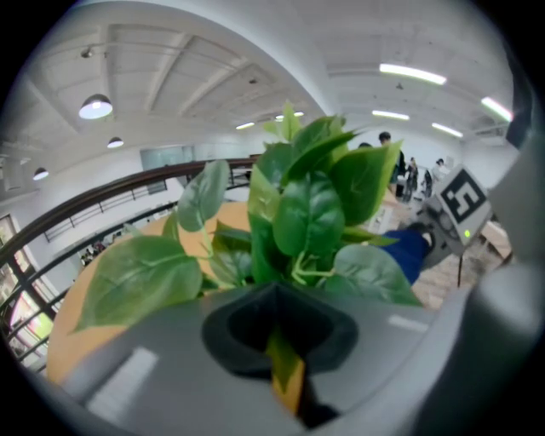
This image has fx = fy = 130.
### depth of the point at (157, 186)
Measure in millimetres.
about 3320 mm

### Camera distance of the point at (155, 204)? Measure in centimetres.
about 330.1 cm

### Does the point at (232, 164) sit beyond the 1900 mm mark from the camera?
no

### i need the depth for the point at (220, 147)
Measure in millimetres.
about 4541 mm

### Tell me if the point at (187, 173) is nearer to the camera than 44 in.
yes

